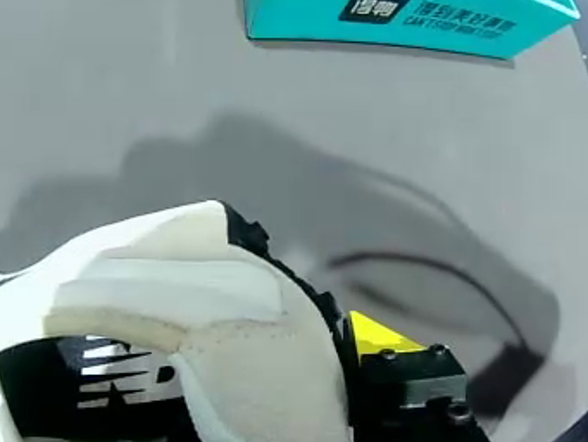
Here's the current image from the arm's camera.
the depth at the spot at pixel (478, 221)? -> 15.1 inches
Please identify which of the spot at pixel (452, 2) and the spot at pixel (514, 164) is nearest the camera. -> The spot at pixel (452, 2)
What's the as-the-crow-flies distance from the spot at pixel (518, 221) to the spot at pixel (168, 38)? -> 17.9 inches
